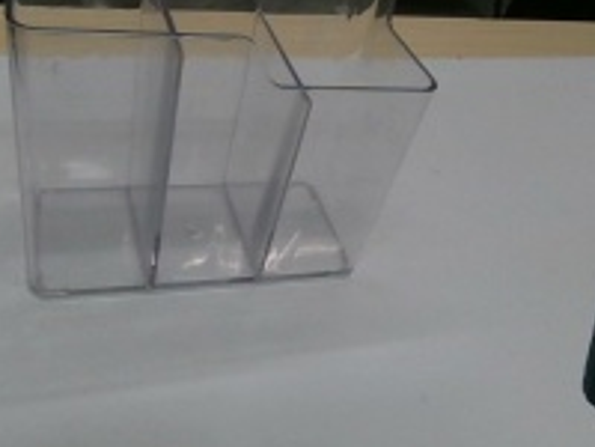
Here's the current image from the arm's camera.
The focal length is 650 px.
Input: I'd like the distance from the camera to the point at (1, 251). Measure in metres. Just the number.
Output: 0.230
Input: I'd like the distance from the camera to the point at (266, 105). Measure in metres. Just the number.
Output: 0.195
Input: I'd like the distance from the camera to the point at (162, 93). Measure in metres. Just the number.
Output: 0.183
Input: I'd like the distance from the camera to the point at (370, 382). Measure in metres. Just the number.
Output: 0.229
Input: I'd like the distance from the camera to the point at (409, 356). Measure in metres. Just the number.
Output: 0.242
Input: I'd like the distance from the camera to the point at (435, 120). Measure in metres. Just the number.
Output: 0.373
Input: Please report the distance between the lens and the point at (197, 183). Measure in metres. Just the number.
Output: 0.210
